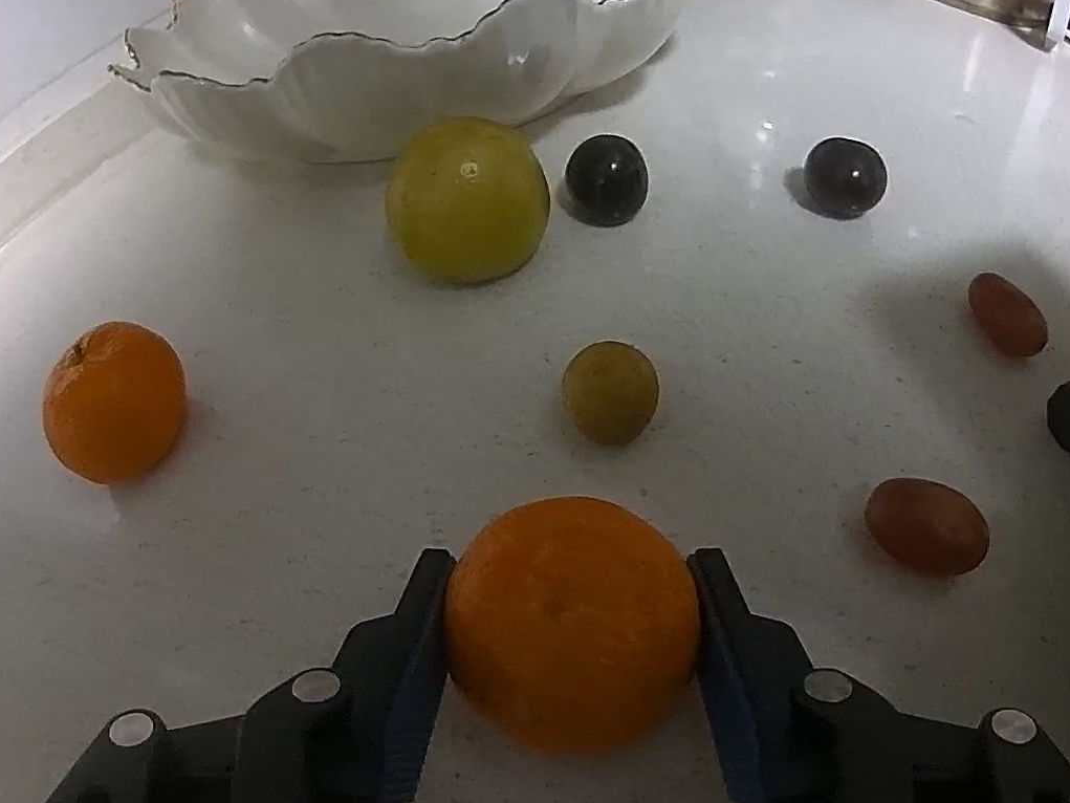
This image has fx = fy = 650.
Is it a mistake to think the small green fruit at 610,392 is smaller in real life than the yellow-green citrus?
1) yes
2) no
2
Suppose the yellow-green citrus and the large orange at 573,623 were shifted, keeping their distances from the camera, so it looked straight through both. Which would be at the back, the yellow-green citrus or the large orange at 573,623?
1) the yellow-green citrus
2) the large orange
1
To photograph it on a seamless paper sweep, which of the small green fruit at 610,392 or the yellow-green citrus would need the longer sheet?
1) the yellow-green citrus
2) the small green fruit
1
Which wording, farther from or closer to, turns 'the large orange at 573,623 is ___ the lens than the small green fruit at 610,392' into a correct statement?
1) farther from
2) closer to
2
Pushing a blind up over this picture from the bottom, which disappears first: the small green fruit at 610,392 or the yellow-green citrus?
1) the yellow-green citrus
2) the small green fruit
2
